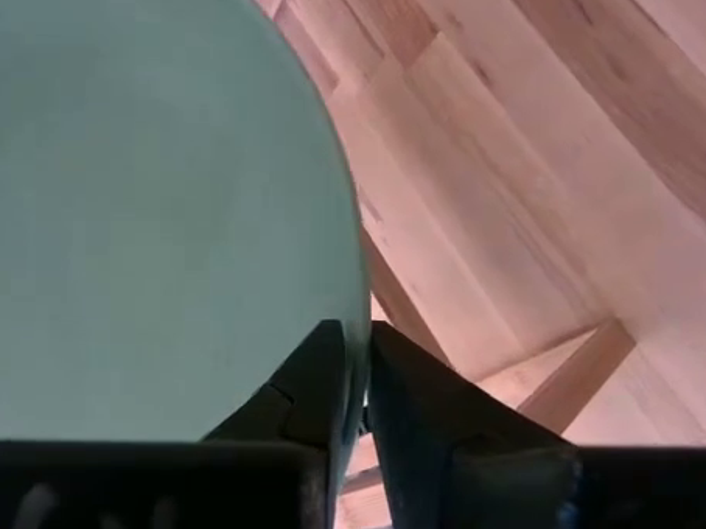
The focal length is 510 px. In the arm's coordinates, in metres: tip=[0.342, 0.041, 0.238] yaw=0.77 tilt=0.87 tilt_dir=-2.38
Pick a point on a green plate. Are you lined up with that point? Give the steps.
Green plate: pixel (86, 254)
Where the gripper would land if it went straight down: (700, 188)
Error right in the image ≈ -0.087 m
Error up in the image ≈ 0.005 m, after correcting for the viewing angle (in raw pixels, the point is below the landing spot)
Image right, in the arm's axes = (cos(yaw), sin(yaw)) = (cos(0.77), sin(0.77)) = (0.718, 0.696)
Image up, in the arm's axes = (-sin(yaw), cos(yaw)) = (-0.696, 0.718)
Move = error right * image right + error up * image up = -0.087 * (0.718, 0.696) + 0.005 * (-0.696, 0.718) = (-0.066, -0.057) m
New position = tip + move = (0.342, 0.041) + (-0.066, -0.057) = (0.276, -0.016) m
Distance to move = sqrt((-0.066)^2 + (-0.057)^2) = 0.087 m
Lined up (within 0.02 m)? 0.087 >= 0.02, so no
